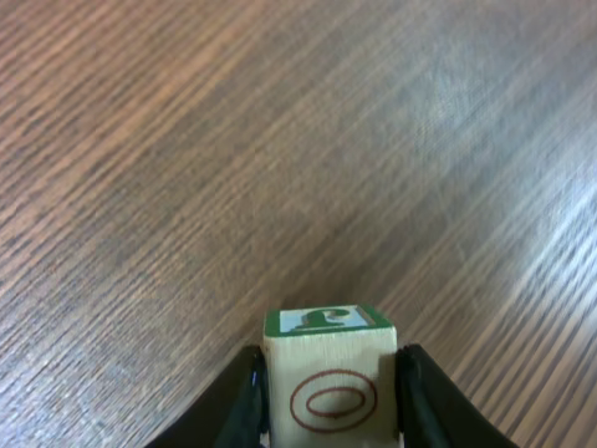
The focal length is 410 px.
Please identify which of pixel column 301, row 322 and pixel column 388, row 222 is nearest the camera. Answer: pixel column 301, row 322
Estimate, in the real 3D scene, the distance from pixel column 36, row 387 to pixel column 388, row 222. Use cm. Answer: 11.0
If I'm looking through this camera, how far away is pixel column 203, row 96? Use cm. Answer: 12.4
From the camera, how far is pixel column 36, row 387? Use cm. Answer: 11.4
What's the camera depth reading for pixel column 404, row 301? Use cm. Answer: 12.8
